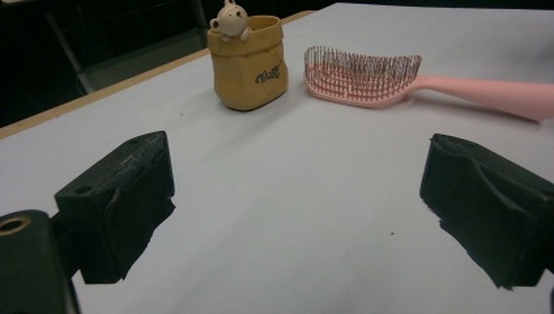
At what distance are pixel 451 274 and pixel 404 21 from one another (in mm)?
470

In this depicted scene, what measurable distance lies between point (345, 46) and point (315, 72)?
0.486 feet

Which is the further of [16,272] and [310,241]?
[310,241]

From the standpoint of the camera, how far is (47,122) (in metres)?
0.35

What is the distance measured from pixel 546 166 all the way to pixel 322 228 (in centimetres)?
16.4

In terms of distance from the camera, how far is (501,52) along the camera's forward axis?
345 millimetres

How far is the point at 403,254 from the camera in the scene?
6.18 inches

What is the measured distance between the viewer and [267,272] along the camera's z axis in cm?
15.8

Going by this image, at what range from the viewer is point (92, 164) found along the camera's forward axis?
26.4cm

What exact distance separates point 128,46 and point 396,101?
66.07 inches

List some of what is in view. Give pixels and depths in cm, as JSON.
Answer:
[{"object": "brush", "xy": [365, 77], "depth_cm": 29.1}, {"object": "holder", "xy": [250, 62], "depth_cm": 27.4}]

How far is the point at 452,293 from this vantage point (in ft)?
0.45

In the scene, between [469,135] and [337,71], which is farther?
[337,71]

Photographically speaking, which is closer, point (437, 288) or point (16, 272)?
point (16, 272)

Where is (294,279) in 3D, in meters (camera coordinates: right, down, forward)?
(0.009, 0.066, 0.153)

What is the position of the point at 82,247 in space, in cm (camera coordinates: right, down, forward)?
(-4.5, 2.1, 6.6)

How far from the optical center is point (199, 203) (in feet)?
0.68

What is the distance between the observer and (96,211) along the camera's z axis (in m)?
0.06
